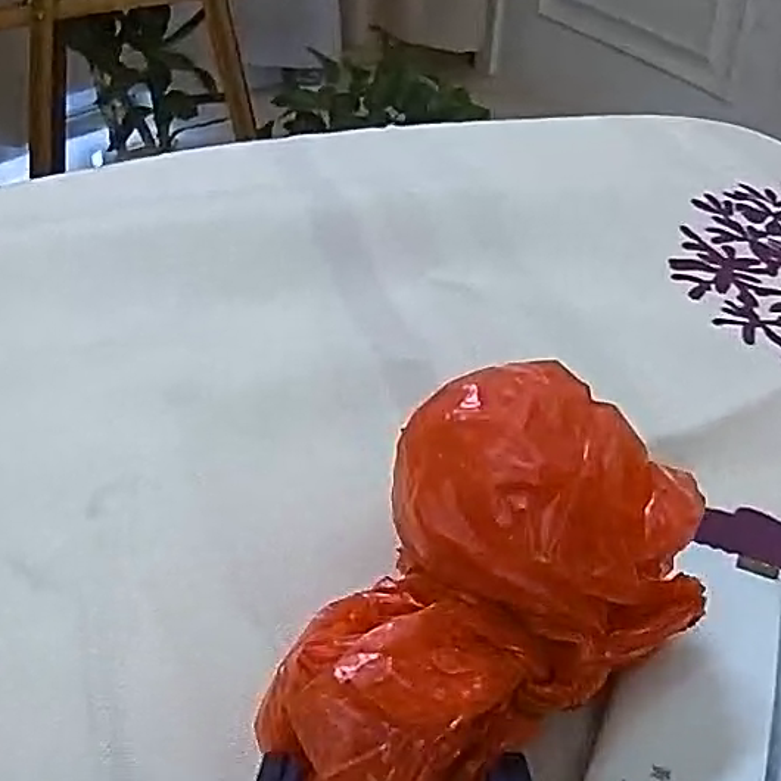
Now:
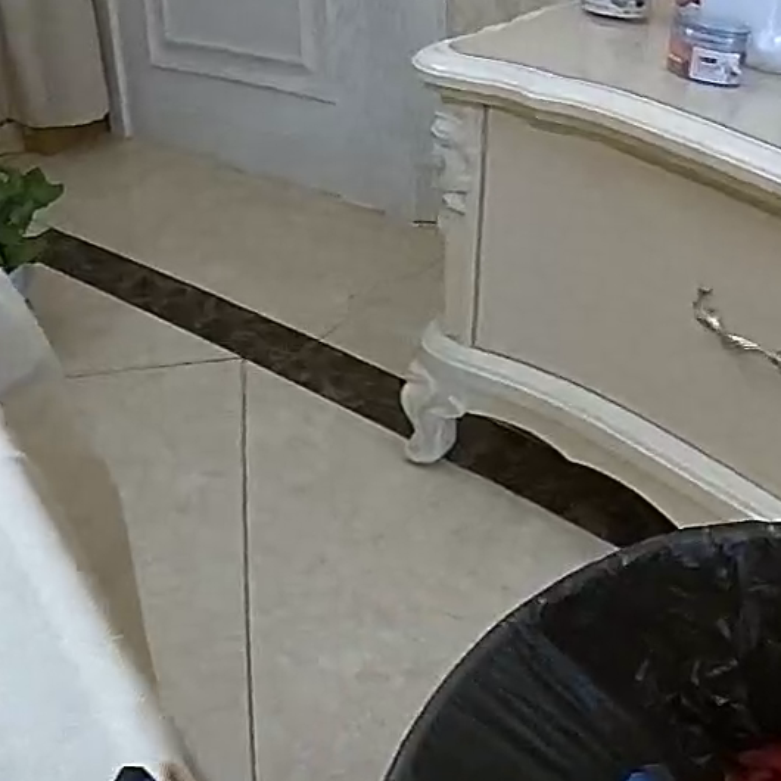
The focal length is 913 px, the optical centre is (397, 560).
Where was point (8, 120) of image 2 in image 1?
[375, 26]
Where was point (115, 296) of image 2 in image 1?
hidden
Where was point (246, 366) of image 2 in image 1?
hidden
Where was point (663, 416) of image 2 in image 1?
out of view
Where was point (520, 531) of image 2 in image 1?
out of view
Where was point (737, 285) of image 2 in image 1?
out of view
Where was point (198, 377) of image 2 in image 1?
hidden
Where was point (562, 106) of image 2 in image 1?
out of view
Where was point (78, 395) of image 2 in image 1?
hidden
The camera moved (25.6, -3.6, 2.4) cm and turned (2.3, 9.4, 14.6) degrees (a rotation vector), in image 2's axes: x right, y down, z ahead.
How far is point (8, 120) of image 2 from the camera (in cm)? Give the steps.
Match in image 1: (375, 26)
Lens distortion: too large to triangulate
Estimated depth ≈ 176.8 cm
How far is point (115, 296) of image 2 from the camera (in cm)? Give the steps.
Match in image 1: hidden, so can't triangulate
Estimated depth ≈ 141.2 cm
